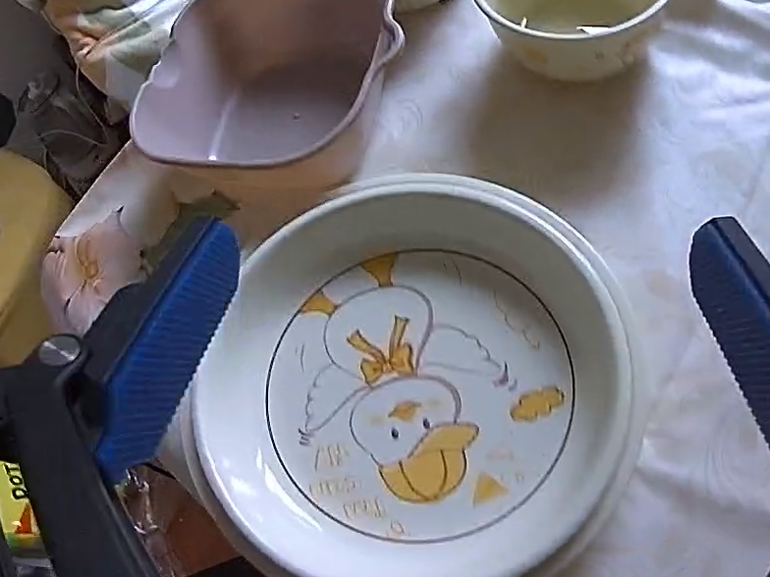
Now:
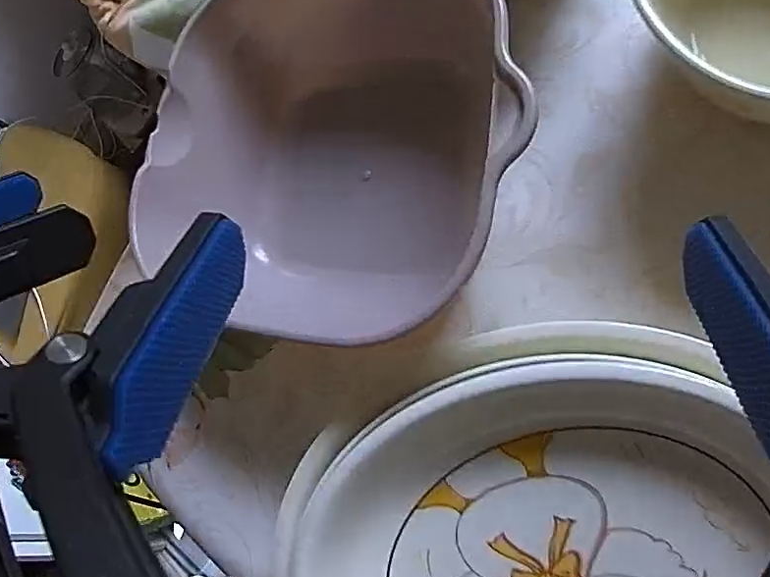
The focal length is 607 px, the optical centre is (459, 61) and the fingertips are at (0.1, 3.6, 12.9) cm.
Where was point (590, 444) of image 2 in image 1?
[424, 262]
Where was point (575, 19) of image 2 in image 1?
[448, 26]
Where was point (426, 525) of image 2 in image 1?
[304, 326]
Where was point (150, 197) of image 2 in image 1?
[145, 111]
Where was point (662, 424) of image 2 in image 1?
[476, 242]
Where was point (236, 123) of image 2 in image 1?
[209, 79]
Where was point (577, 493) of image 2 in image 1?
[412, 298]
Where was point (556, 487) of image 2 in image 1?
[398, 294]
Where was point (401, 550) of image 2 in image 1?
[283, 348]
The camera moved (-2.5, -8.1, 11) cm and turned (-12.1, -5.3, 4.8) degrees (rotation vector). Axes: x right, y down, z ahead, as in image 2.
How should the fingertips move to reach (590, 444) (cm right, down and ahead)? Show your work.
Same point in image 1: (424, 262)
Lens distortion: too large to triangulate
Depth by eye ≈ 15.0 cm
Right of the camera ≈ 3.9 cm
Down from the camera ≈ 11.3 cm
From the fingertips = (right, down, depth) - fingertips = (3.9, 11.3, 15.0) - (0.1, 3.6, 12.9) = (3.8, 7.7, 2.1) cm
Between the fingers? no
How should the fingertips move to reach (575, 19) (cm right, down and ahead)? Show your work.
Same point in image 1: (448, 26)
Lens distortion: small
Without the rotation = (448, 26) rotated by (12.1, 5.3, -4.8) degrees = (496, -108)
Shift in y = -108 - 19 = -127 px
Pixels from centre = -108 - 61 = -169 px
Depth = (focal length · move down - pixels from centre · move ahead) / shift = (607 · (-8.1) - (-169) · 11) / (-127) = (-4916.7 - (-1859)) / (-127) = -3057.7 / (-127) = 24.1 cm
Right of the camera = (x - centre x) · depth / focal length = (575 - 459) · 24.1 / 607 = 4.6 cm
Down from the camera = (y - centre y) · depth / focal length = (19 - 61) · 24.1 / 607 = -1.7 cm
From the fingertips = (right, down, depth) - fingertips = (4.6, -1.7, 24.1) - (0.1, 3.6, 12.9) = (4.5, -5.3, 11.2) cm
Between the fingers? no
